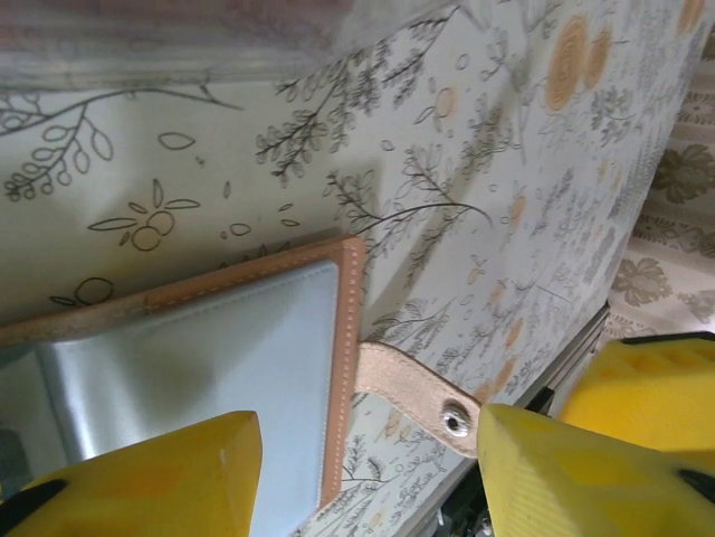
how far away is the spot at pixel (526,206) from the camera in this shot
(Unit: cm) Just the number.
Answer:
22.0
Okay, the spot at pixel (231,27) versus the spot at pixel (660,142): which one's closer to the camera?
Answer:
spot at pixel (231,27)
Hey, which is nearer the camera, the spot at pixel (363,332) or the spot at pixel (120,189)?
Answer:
spot at pixel (120,189)
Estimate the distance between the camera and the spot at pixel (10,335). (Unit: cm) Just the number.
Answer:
6.7
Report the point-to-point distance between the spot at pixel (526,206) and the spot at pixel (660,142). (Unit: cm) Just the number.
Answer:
31.7
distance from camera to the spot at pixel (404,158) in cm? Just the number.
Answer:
13.1
